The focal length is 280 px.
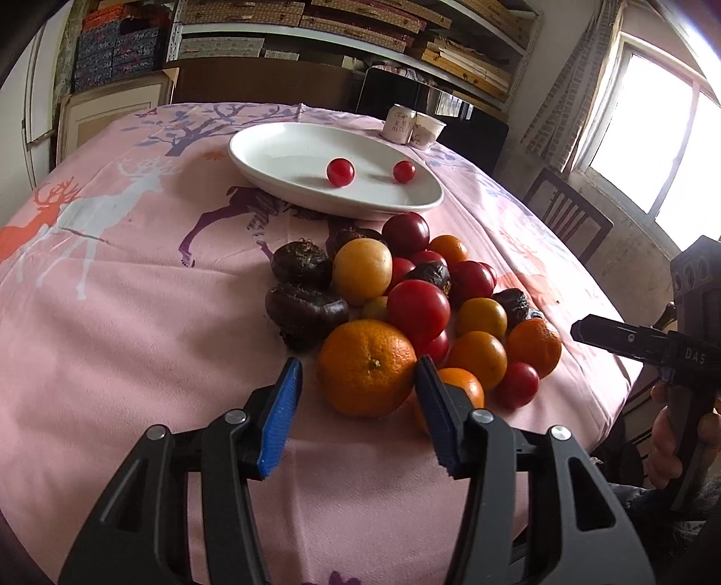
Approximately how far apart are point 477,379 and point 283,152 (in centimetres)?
33.9

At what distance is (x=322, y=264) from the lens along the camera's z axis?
0.171 meters

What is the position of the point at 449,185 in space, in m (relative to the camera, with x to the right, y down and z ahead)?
(0.161, -0.192, 0.435)

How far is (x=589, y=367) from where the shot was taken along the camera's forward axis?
0.196 m

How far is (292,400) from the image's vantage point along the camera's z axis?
0.100 m

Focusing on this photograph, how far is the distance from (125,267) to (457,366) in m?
0.224

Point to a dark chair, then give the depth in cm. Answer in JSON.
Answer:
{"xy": [568, 216], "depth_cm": 76.6}

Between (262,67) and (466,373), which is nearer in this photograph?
(466,373)

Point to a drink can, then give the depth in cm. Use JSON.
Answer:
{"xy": [399, 124], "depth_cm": 53.0}

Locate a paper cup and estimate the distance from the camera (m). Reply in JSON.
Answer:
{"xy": [428, 129], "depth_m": 0.538}

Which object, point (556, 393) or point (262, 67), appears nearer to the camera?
point (556, 393)

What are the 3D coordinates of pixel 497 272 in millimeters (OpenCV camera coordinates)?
(152, -27, 274)

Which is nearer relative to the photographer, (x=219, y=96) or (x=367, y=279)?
(x=367, y=279)

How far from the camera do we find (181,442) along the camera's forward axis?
0.205 ft

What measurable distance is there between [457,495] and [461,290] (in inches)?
5.50

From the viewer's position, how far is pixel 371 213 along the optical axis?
0.740 feet

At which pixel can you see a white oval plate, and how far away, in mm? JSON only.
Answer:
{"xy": [280, 149], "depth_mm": 321}

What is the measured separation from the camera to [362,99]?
1.041 m

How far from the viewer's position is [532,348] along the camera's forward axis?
0.155 m

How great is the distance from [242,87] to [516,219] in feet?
3.982

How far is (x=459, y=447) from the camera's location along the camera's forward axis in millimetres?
65

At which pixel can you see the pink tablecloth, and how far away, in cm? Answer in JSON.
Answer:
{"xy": [135, 324], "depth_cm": 12.1}
